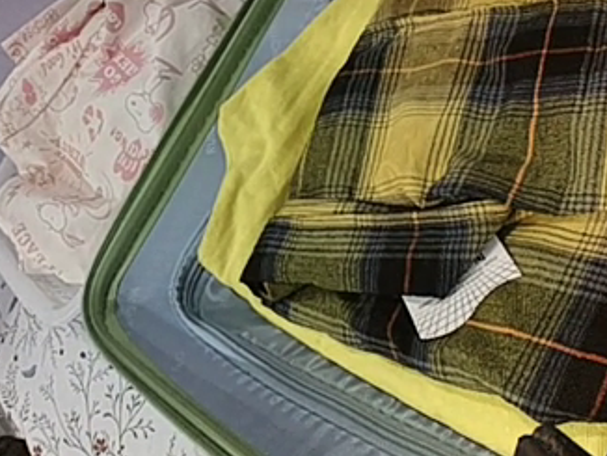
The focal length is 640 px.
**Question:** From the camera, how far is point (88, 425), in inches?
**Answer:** 20.1 in

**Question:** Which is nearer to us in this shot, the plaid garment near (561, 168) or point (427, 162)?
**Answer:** the plaid garment near (561, 168)

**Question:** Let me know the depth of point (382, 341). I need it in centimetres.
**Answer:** 27.3 cm

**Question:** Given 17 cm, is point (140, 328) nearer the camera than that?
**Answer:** no

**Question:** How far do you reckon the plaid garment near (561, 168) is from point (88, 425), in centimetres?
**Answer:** 43.8 cm

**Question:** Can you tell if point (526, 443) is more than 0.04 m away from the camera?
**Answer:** yes

